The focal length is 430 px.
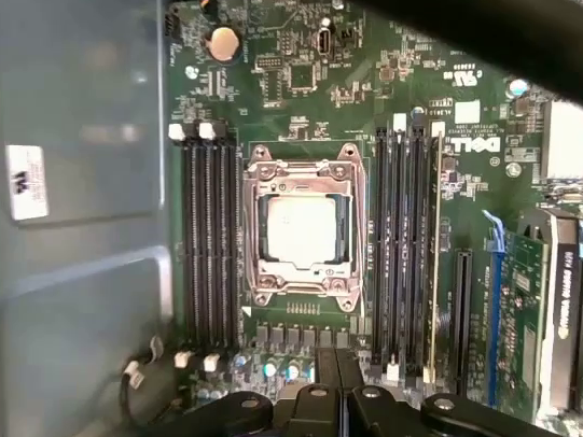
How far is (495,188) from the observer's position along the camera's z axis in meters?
0.24

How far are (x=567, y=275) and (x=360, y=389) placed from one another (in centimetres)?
11.2

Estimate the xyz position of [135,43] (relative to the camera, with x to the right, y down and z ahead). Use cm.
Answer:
(-9.0, -10.1, 25.0)

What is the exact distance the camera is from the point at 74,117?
20.4cm

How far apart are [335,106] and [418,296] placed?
12.4 cm

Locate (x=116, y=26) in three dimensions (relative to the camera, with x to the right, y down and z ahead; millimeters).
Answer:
(-94, -103, 234)

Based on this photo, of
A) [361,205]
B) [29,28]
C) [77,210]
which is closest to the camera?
[29,28]

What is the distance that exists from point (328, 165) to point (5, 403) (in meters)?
0.19

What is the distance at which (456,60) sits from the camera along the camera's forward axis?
239 millimetres

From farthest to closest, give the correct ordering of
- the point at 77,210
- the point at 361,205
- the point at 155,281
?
the point at 155,281 → the point at 361,205 → the point at 77,210

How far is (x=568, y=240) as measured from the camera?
17.0 centimetres

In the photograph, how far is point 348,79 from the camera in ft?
0.83

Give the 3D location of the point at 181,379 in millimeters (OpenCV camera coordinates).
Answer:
(-76, 112, 293)

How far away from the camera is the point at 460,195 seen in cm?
24.3

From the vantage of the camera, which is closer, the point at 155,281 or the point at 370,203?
the point at 370,203

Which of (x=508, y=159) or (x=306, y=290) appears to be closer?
(x=508, y=159)

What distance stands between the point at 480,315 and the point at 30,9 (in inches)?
10.58

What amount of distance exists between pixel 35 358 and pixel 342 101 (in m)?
0.21

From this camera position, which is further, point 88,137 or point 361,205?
point 361,205

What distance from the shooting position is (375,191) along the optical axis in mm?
253

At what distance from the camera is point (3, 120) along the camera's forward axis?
0.17 metres

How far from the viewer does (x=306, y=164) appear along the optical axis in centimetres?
25.7

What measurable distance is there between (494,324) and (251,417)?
184 millimetres
